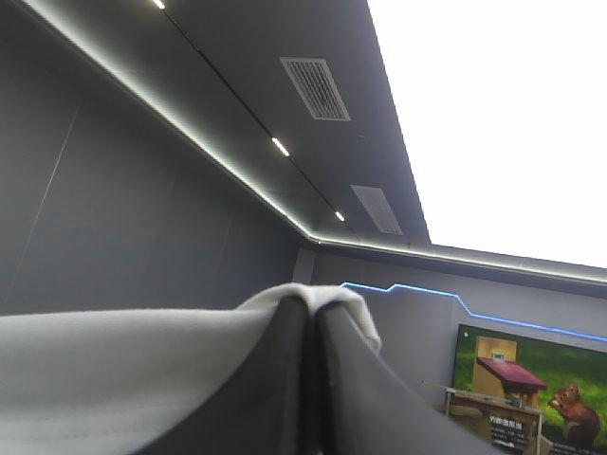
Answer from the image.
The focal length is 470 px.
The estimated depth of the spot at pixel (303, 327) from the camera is 10.0 cm.
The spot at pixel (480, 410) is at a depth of 403.6 cm.
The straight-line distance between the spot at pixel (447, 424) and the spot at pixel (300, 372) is 2.9 cm.
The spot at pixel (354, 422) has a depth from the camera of 6.7 cm.
